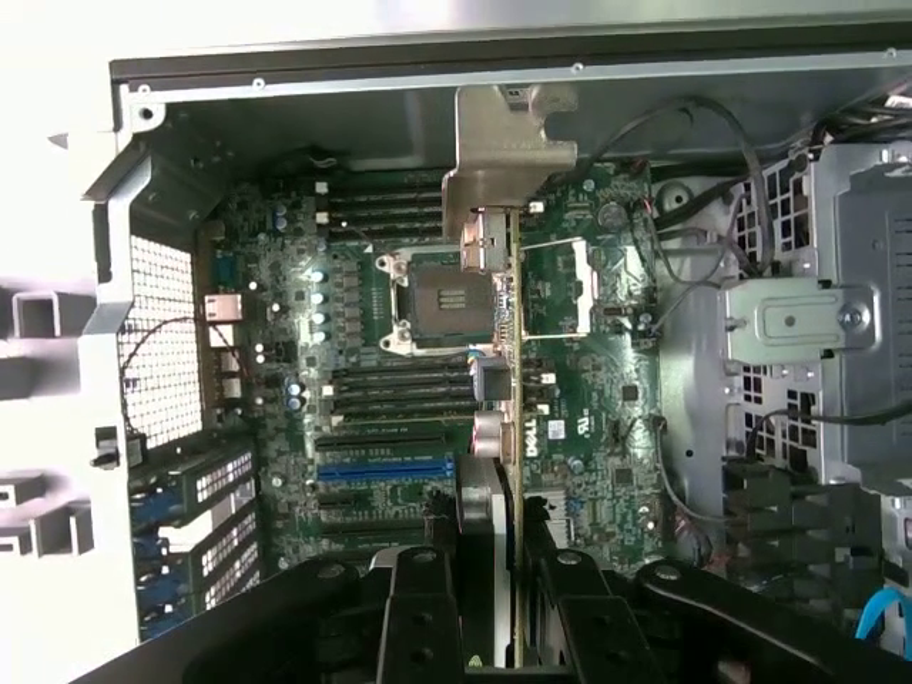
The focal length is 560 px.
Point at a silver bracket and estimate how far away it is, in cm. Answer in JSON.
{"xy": [780, 319], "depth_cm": 31.5}
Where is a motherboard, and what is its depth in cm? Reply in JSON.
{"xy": [365, 334], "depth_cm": 39.6}
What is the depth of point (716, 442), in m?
0.41
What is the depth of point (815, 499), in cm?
31.9
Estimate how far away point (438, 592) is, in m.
0.09
